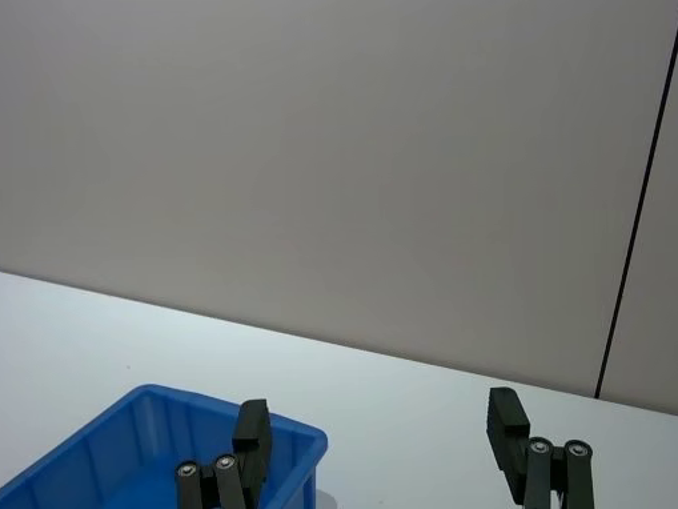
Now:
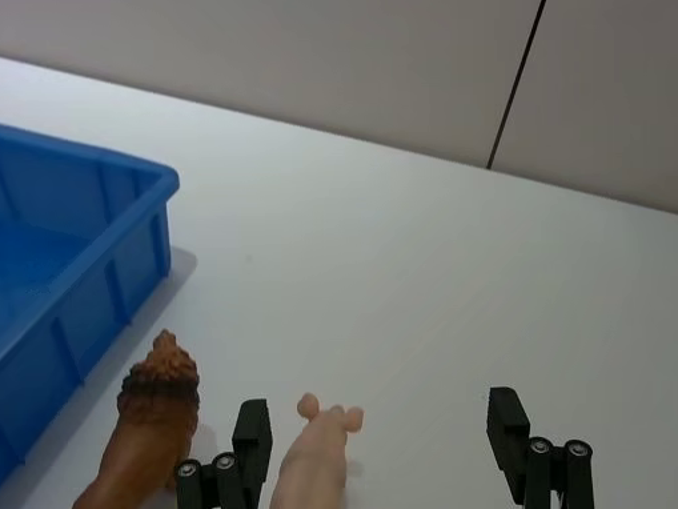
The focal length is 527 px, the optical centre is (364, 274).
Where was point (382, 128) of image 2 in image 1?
[492, 363]
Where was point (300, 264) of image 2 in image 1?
[425, 508]
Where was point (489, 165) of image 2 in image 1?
[596, 395]
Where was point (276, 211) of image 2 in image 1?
[402, 451]
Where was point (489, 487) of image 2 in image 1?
out of view
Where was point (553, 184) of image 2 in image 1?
[665, 412]
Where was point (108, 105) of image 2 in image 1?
[262, 351]
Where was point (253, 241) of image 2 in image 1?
[383, 484]
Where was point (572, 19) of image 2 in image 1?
[656, 273]
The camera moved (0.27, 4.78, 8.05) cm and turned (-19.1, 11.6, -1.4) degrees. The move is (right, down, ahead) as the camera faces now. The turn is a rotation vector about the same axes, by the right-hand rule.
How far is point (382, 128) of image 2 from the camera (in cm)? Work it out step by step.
Match in image 1: (492, 363)
Lens distortion: small
Corrected for the turn = (492, 363) rotated by (19.1, -11.6, 1.4) degrees = (382, 187)
Disparity in y = 187 − 128 = 59 px
Pixels from centre = 187 − 274 = -87 px
Depth = (focal length × move down − pixels from centre × move ahead) / disparity = (527 × 4.78 − (-87) × 8.05) / 59 = (2519.06 − (-700.35)) / 59 = 3219.41 / 59 = 54.6 cm
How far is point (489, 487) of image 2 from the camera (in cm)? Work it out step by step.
Match in image 1: out of view, so can't triangulate
Estimated depth ≈ 27.2 cm
